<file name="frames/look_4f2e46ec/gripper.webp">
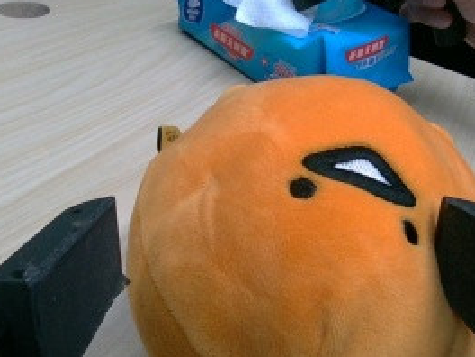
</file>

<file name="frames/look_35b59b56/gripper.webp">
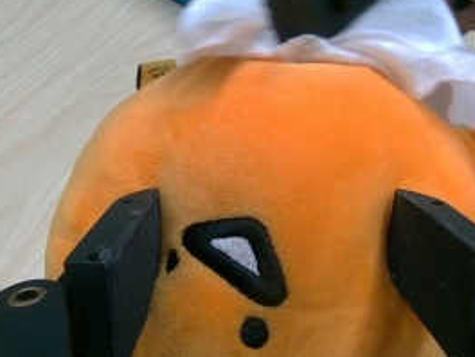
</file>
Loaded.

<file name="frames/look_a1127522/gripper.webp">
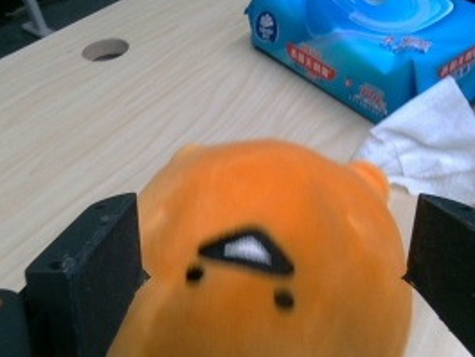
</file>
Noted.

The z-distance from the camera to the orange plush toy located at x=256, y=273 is 4.3 inches.
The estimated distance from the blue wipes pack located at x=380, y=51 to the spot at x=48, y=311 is 11.1 inches.
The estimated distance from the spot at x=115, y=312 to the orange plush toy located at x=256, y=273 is 1.7 inches.
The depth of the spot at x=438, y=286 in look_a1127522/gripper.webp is 3.5 inches.
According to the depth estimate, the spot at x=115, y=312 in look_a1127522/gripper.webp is 3.1 inches from the camera.
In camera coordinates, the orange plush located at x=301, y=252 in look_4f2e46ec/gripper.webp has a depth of 3.0 inches.
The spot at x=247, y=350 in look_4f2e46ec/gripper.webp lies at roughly 2.9 inches from the camera.
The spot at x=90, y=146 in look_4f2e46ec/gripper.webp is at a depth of 9.6 inches.
